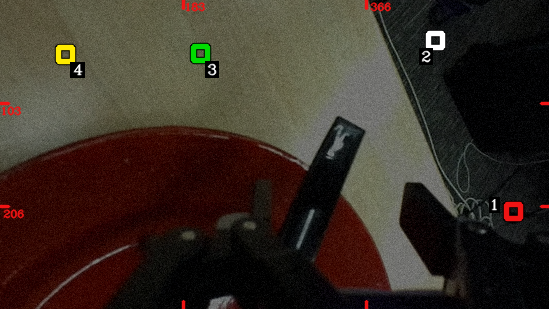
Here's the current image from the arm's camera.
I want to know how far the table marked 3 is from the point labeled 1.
The estimated distance from the point labeled 1 to the table marked 3 is 236.1 centimeters.
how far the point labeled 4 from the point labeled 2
Measured point to point, the point labeled 4 and the point labeled 2 are 191.9 centimeters apart.
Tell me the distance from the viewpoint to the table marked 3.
The estimated depth of the table marked 3 from the camera is 19.7 centimeters.
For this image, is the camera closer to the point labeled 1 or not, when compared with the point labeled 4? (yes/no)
no
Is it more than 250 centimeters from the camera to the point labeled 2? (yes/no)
no
